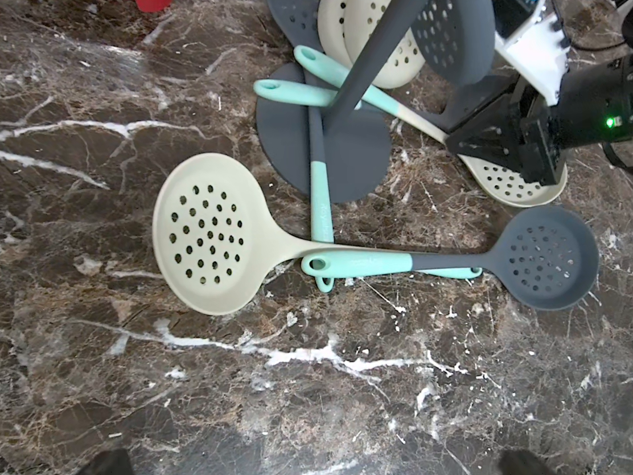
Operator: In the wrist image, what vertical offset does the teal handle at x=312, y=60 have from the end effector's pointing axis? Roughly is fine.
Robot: That's 8 cm up, gripper frame.
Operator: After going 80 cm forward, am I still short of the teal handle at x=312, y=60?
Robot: no
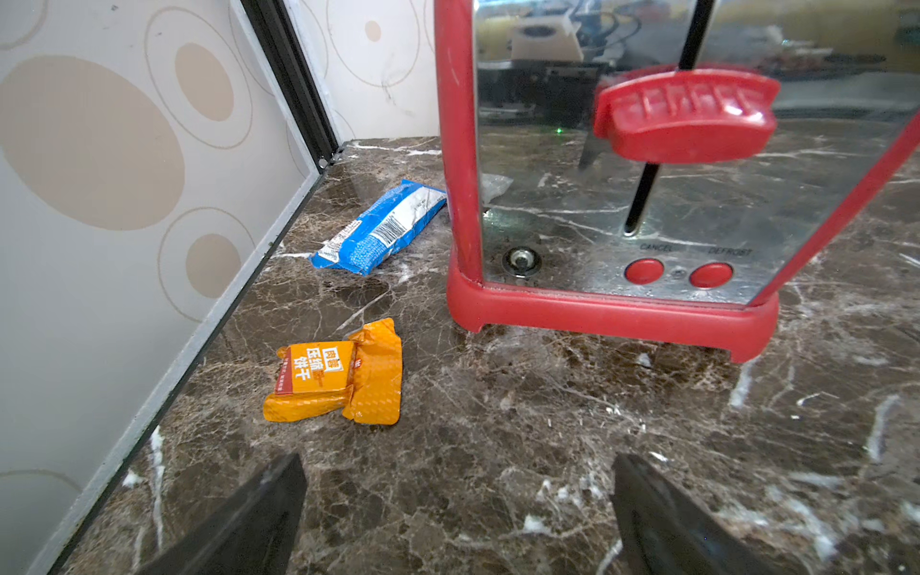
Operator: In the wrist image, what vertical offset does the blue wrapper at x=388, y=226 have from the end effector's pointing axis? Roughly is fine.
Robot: That's 1 cm up, gripper frame.
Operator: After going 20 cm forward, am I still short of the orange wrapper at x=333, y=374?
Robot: no
